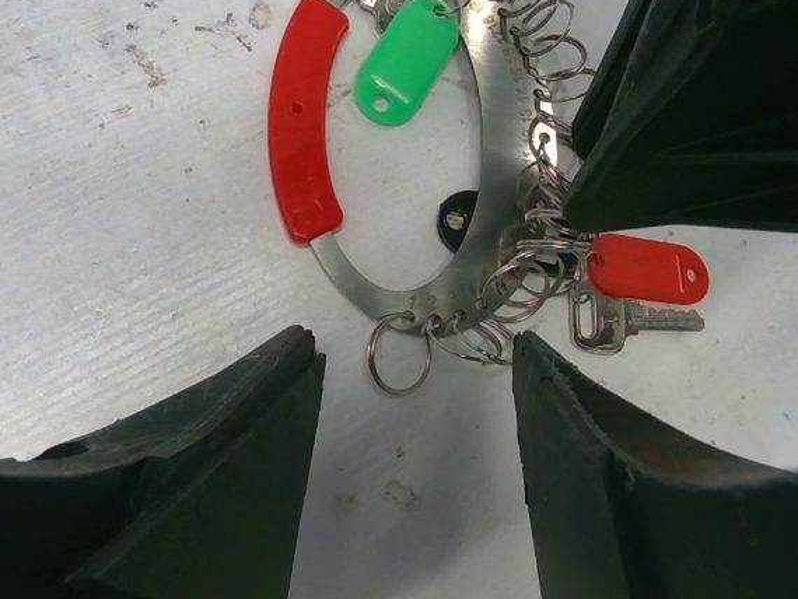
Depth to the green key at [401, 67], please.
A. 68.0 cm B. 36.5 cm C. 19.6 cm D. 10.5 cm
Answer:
C
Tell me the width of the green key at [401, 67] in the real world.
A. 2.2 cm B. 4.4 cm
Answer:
A
